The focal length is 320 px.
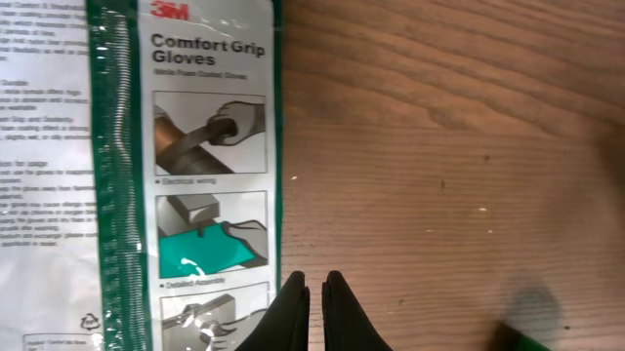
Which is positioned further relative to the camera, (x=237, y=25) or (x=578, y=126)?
(x=578, y=126)

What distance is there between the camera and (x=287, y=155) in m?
0.178

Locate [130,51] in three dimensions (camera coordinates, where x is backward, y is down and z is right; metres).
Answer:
(-0.138, -0.055, -0.081)

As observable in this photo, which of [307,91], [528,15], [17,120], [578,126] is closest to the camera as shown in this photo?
[17,120]

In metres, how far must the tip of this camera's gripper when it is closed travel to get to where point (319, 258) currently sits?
0.095

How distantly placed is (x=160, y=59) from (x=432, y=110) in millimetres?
155

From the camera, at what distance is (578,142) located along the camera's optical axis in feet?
0.774

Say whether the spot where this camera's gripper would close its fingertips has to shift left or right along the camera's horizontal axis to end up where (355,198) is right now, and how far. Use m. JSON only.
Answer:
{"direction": "right", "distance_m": 0.026}

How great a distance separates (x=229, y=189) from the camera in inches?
6.08

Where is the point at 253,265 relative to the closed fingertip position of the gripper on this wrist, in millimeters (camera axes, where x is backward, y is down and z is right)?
(-65, 12, -30)

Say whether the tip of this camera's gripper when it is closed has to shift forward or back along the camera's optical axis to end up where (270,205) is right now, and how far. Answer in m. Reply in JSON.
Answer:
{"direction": "forward", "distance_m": 0.067}

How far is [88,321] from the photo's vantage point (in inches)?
5.60

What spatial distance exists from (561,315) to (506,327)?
0.054 meters

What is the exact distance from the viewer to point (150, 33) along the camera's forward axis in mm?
140

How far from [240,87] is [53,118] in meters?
0.080

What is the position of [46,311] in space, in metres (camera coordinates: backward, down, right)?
(-0.140, 0.061, -0.120)

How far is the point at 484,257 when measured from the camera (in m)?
0.222

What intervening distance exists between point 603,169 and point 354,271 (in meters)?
0.216

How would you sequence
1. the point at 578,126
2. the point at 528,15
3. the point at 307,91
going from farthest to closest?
the point at 578,126 > the point at 528,15 > the point at 307,91

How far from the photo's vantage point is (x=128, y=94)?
139mm

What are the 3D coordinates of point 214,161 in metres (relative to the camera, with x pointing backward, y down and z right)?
(-0.152, -0.007, -0.048)

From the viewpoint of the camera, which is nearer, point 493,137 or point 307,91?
point 307,91

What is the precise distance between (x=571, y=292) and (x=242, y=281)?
10.24 inches

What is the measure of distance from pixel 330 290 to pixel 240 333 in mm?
104

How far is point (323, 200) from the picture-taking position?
0.186 meters

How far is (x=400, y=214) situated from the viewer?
7.90 inches
